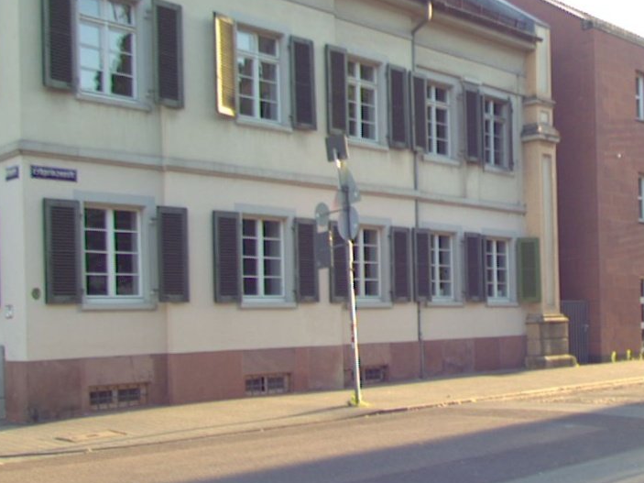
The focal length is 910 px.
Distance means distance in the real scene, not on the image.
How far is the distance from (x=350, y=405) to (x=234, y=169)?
15.7 feet

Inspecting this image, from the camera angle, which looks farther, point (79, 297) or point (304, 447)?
point (79, 297)

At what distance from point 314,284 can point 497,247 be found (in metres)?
6.99

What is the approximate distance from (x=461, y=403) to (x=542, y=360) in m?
7.38

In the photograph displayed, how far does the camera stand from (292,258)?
18.0 m

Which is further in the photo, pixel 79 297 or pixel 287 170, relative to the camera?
pixel 287 170

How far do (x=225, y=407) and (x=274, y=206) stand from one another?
3985mm

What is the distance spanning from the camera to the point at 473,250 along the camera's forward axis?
71.7 ft

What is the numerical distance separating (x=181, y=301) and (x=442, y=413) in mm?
5073

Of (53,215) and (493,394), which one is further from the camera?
(493,394)

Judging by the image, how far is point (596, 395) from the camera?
16.1 m

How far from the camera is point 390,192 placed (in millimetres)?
19943

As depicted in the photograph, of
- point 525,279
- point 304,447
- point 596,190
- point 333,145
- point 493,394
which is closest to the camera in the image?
point 304,447

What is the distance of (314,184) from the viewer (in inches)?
725

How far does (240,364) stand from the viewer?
1698 centimetres

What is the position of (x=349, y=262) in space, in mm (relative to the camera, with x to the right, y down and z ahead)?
(595, 428, 18862)

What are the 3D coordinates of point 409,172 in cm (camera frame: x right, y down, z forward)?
(197, -149, 2049)

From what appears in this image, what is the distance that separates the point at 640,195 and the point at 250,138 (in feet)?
48.3

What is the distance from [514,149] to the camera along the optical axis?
23.4m

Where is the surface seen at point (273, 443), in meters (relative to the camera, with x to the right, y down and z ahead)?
(-0.58, 2.41, 11.26)

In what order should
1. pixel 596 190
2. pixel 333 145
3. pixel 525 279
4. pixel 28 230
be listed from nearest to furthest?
pixel 28 230, pixel 333 145, pixel 525 279, pixel 596 190

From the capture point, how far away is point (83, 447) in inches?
476

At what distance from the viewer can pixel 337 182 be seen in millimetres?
15694
